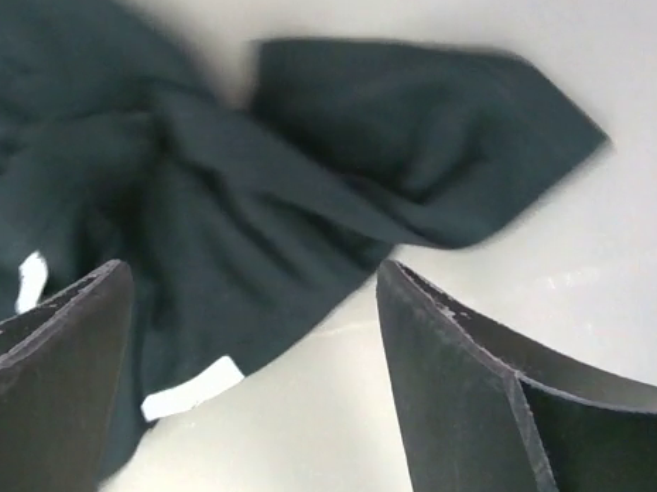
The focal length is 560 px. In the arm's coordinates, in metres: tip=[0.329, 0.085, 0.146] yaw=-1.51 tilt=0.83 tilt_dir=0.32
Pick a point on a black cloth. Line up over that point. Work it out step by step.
Black cloth: at (4, 112)
Where the gripper would land: (323, 218)
Gap right in the picture ≈ -0.181 m
Gap up in the picture ≈ 0.053 m
Picture right, in the arm's axes = (cos(yaw), sin(yaw)) = (cos(-1.51), sin(-1.51)) = (0.061, -0.998)
Picture up, in the arm's axes = (-sin(yaw), cos(yaw)) = (0.998, 0.061)
Move = gap right × picture right + gap up × picture up = -0.181 × (0.061, -0.998) + 0.053 × (0.998, 0.061) = (0.042, 0.184) m
New position = tip + move = (0.329, 0.085) + (0.042, 0.184) = (0.371, 0.269) m
Length of the move = √(0.042² + 0.184²) = 0.189 m
Lined up before moving (within 0.02 m)? 0.189 ≥ 0.02, so no
